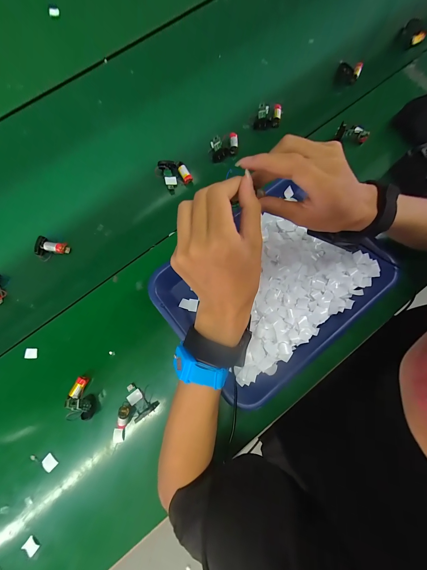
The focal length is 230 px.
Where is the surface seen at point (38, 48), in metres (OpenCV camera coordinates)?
(-0.424, -0.573, 0.550)

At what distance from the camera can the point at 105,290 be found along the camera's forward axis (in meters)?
0.388

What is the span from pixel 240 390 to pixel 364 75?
680mm

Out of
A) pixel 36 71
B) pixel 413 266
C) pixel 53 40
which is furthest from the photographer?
pixel 36 71

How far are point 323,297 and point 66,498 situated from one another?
0.484 meters

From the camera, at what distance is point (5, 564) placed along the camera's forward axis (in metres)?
0.305

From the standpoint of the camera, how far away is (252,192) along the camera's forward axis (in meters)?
0.199

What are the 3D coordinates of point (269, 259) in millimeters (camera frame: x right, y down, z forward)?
(93, -43, 377)

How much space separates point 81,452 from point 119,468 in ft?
0.206

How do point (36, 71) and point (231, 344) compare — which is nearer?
point (231, 344)

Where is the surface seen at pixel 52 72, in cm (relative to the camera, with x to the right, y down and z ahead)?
(-42.8, -56.5, 60.4)

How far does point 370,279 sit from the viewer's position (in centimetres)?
36.6

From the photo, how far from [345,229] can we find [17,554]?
1.966ft

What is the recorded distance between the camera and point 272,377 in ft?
1.079

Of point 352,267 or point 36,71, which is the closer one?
point 352,267

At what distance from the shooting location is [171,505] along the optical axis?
24.3 centimetres

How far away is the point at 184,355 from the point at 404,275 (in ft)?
1.208

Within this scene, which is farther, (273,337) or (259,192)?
(273,337)

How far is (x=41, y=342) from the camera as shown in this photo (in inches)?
14.63

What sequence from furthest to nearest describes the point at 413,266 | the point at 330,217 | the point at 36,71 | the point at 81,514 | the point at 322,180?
the point at 36,71 → the point at 413,266 → the point at 81,514 → the point at 330,217 → the point at 322,180

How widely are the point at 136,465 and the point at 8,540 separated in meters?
0.180

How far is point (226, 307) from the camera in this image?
0.711ft

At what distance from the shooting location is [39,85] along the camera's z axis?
63.4 centimetres
